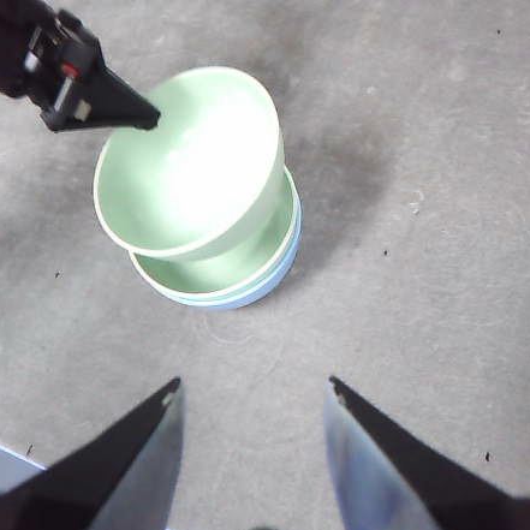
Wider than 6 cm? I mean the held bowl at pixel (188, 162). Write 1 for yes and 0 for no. 1
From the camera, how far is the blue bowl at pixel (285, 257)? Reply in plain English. About 39.3 cm.
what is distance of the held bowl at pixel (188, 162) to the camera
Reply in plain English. Estimated at 40.0 cm.
